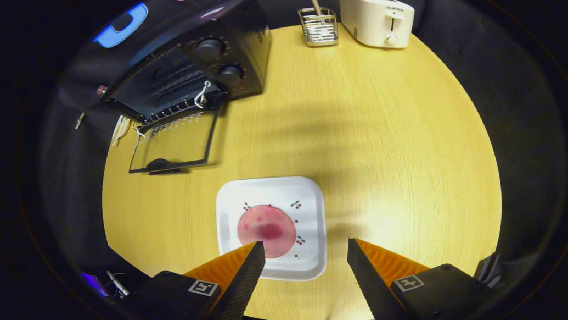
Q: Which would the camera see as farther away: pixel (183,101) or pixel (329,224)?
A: pixel (183,101)
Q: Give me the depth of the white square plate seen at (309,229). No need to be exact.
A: approximately 0.21 metres
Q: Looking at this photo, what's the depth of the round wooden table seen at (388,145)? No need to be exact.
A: approximately 0.22 metres
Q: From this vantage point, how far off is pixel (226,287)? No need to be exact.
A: approximately 0.07 metres
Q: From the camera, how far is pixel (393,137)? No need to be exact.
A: approximately 0.22 metres
